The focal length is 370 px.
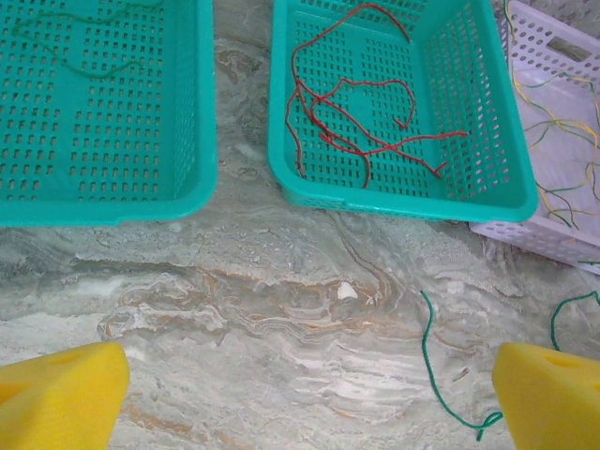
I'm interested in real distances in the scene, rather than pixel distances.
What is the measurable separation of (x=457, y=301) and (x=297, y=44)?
366 mm

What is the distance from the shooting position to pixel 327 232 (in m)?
0.391

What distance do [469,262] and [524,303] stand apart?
84 mm

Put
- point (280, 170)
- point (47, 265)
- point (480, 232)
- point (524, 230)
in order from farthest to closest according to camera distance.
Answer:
point (480, 232) → point (524, 230) → point (47, 265) → point (280, 170)

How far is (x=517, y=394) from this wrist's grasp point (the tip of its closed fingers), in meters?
0.049

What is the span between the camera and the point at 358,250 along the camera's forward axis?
395 mm

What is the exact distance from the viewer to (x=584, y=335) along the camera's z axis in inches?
17.37

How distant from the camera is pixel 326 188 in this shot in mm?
286

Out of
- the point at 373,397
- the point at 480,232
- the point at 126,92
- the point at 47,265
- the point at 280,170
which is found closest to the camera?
the point at 280,170

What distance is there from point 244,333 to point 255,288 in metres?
0.042

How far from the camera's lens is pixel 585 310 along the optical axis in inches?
17.90

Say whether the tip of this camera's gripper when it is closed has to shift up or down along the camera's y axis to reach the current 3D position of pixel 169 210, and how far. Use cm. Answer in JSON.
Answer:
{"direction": "up", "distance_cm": 4.5}

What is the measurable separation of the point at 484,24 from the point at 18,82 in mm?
502

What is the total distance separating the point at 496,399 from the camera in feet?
1.246

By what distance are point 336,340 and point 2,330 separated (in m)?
0.277

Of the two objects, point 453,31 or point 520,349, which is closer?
point 520,349

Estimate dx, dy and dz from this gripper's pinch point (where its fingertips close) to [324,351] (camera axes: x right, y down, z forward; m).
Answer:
(0.018, 0.084, 0.255)

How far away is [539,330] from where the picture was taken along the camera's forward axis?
1.395ft

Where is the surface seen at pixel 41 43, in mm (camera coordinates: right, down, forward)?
(-266, -184, 368)

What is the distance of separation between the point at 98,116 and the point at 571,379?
1.355 feet

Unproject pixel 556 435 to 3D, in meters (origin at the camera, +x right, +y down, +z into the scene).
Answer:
(0.050, 0.042, 0.072)

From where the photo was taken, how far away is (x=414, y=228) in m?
0.425

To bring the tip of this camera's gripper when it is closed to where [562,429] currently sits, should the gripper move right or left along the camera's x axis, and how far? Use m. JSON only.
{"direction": "right", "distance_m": 0.049}

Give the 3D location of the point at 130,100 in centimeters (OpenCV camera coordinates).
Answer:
(-17.8, -12.8, 37.4)

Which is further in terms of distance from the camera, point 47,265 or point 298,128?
point 298,128

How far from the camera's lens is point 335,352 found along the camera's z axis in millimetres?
350

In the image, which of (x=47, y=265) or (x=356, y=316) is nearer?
(x=47, y=265)
